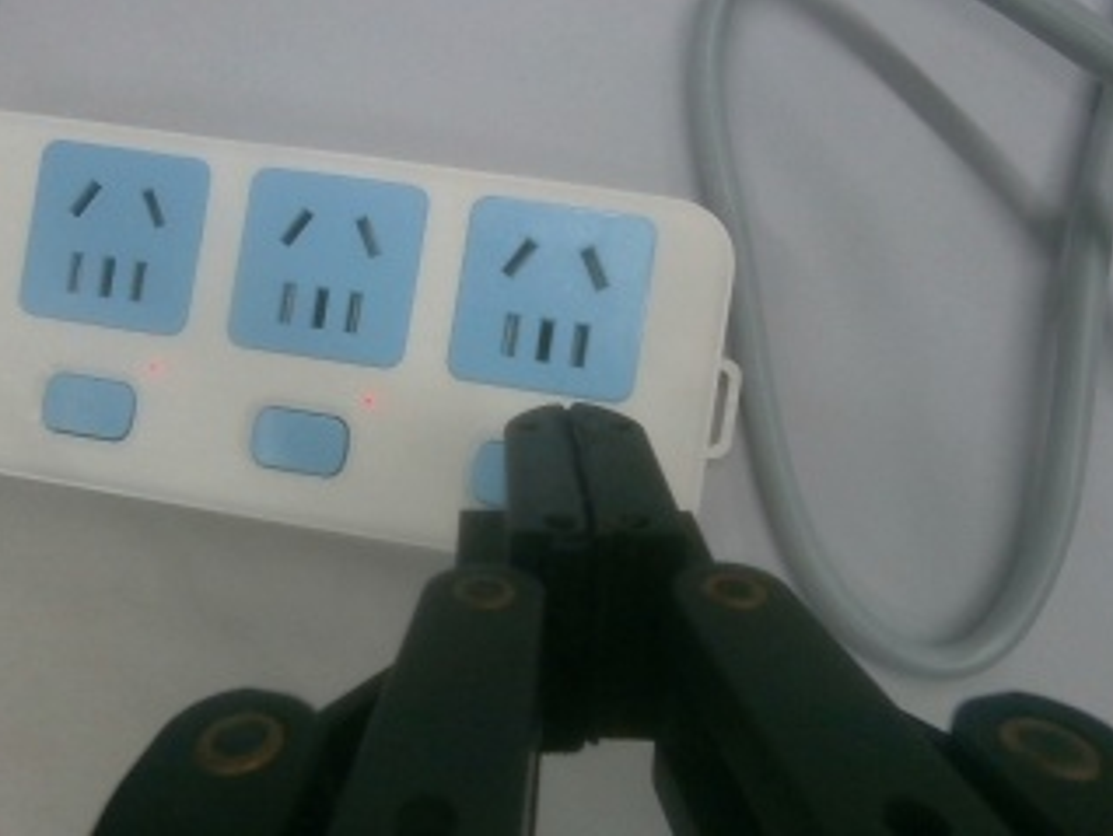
<question>What size is the blue button located at <302, 438> along its longest edge (inches)?</question>
<answer>0.7 in</answer>
<question>Tell me how wide the blue button located at <302, 438> is. Measure in inches.</question>
<answer>0.4 in</answer>
<question>Along the viewing direction, how far away is the blue button located at <302, 438>?
[A] 5.6 in [B] 9.9 in</question>
<answer>[A] 5.6 in</answer>
